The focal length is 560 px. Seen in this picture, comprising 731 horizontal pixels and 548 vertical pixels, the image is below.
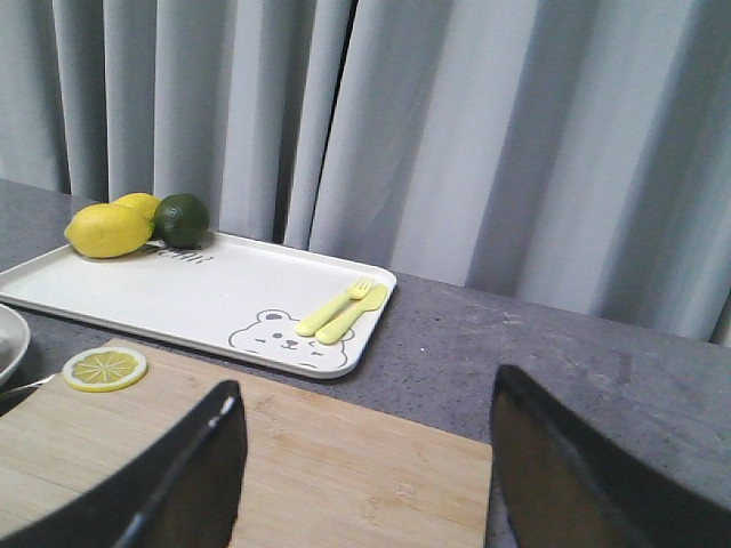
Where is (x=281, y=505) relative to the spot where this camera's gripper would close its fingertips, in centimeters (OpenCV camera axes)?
(-5.4, 11.5, 22.3)

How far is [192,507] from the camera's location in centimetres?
8.9

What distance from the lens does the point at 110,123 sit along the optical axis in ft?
2.686

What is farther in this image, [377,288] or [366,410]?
[377,288]

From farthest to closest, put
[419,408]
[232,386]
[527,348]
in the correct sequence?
[527,348], [419,408], [232,386]

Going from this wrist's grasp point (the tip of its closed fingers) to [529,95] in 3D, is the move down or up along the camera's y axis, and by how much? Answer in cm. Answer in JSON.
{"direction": "up", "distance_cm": 22.7}

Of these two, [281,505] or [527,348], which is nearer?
[281,505]

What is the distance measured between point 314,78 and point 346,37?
0.065 m

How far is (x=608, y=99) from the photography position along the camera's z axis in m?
0.652

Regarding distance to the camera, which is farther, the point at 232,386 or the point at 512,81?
the point at 512,81

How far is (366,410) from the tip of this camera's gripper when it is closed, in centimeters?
33.1

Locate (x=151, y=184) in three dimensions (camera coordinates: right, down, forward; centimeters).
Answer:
(-33.6, -12.0, 86.7)

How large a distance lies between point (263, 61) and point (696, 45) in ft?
1.645

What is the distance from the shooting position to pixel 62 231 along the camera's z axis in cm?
72.3

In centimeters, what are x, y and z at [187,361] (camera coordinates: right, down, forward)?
(-15.2, 8.3, 47.0)

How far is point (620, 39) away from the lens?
2.066 ft

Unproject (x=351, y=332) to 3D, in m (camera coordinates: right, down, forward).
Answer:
(-0.019, 0.073, 0.573)

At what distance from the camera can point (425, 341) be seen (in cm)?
58.7

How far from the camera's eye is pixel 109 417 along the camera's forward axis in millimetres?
394

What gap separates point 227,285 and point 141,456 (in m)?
0.567

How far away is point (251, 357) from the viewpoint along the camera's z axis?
0.498 metres

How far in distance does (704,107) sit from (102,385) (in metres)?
0.679

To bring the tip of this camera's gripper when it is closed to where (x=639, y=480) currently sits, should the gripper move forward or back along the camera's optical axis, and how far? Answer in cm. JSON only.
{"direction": "back", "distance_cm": 4.4}

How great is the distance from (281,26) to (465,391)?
507 millimetres

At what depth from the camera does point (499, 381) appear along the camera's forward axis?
0.116m

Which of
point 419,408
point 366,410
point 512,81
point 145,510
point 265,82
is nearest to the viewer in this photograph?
point 145,510

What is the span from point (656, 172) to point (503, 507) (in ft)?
1.513
